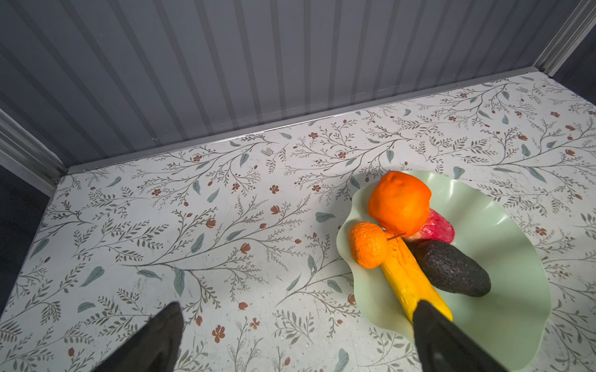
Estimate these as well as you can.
Query: quick check: pixel (144, 142) or pixel (115, 67) closer to cam?
Result: Pixel (115, 67)
Query: Looking at this photo, would you say pixel (104, 282) is nearer to the camera than pixel (430, 249)? (yes/no)
Result: No
Query: Is pixel (476, 274) more distant from the camera than 100 mm? (yes/no)
Result: Yes
Query: What's the depth of pixel (393, 265) in this frame? (Unit: mm) Roughly is fine.
Result: 288 mm
Query: please estimate depth for pixel (402, 220)
(Unit: mm) Roughly is fine.
Result: 275 mm
